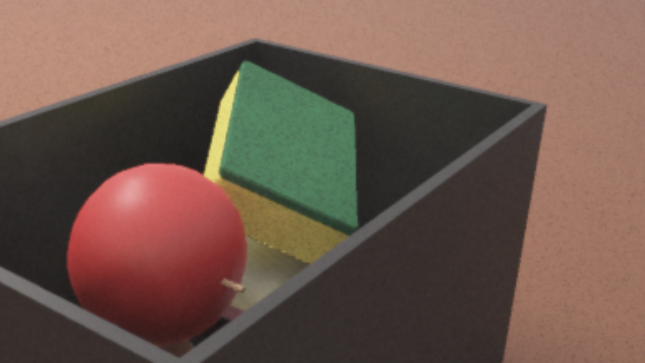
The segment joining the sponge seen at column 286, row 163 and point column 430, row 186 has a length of 8.1 cm.
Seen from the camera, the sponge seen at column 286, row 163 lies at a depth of 41.2 cm.
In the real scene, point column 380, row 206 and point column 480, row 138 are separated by 8.7 cm, point to point.
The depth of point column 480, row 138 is 49.1 cm.
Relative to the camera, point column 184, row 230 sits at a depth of 32.5 cm.
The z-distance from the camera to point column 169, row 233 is 32.2 cm.
